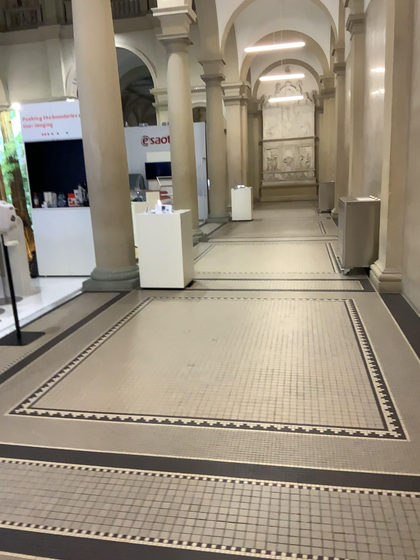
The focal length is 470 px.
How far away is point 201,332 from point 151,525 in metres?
2.44

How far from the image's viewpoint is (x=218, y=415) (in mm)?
2896

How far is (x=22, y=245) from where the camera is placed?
4465 millimetres

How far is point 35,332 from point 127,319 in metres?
0.90

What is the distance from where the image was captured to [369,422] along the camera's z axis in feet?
8.94

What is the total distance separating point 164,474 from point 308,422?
0.93 metres

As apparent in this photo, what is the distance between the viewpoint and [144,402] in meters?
3.11

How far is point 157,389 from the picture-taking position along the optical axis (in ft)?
10.8

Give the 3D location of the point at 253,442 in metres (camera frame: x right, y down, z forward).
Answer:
(0.25, 0.93, 2.60)

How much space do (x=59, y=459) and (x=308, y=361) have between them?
6.47 feet

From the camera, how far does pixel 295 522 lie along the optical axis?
1.99 metres

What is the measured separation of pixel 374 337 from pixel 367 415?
1392 millimetres

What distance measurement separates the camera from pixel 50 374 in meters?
3.62

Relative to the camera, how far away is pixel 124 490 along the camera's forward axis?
2240 millimetres

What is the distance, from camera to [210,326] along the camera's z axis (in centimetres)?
455

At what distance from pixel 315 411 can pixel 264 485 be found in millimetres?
781

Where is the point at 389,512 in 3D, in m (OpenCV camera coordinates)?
(0.78, 1.03, 2.03)

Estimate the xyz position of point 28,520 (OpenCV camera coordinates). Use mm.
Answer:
(-798, 1091, 2066)
